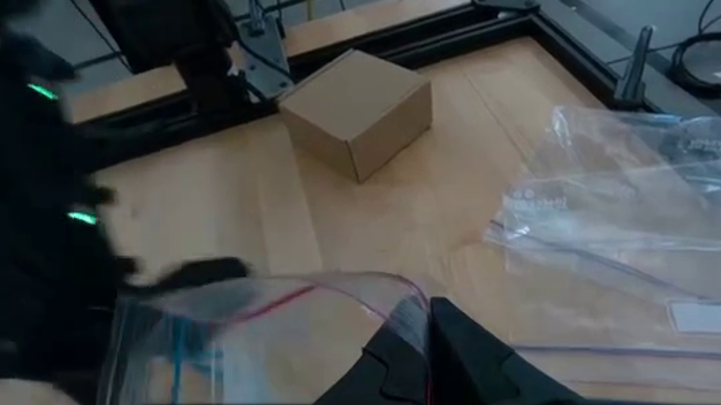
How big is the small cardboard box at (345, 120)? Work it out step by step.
Actual size ≈ 12.1 cm
Edge pixels: (308, 152), (406, 70)
Apparent size = √((406 - 308)² + (152 - 70)²) = 128 px
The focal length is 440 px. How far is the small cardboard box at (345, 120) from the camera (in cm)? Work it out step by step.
Distance from the camera = focal length · actual size / apparent size = 440 · 12.1 / 128 = 41.6 cm
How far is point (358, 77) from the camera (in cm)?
41.8
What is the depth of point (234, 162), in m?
0.46
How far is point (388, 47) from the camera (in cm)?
52.5
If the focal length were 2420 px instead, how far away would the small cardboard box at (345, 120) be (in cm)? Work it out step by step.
Distance from the camera = focal length · actual size / apparent size = 2420 · 12.1 / 128 = 228.8 cm
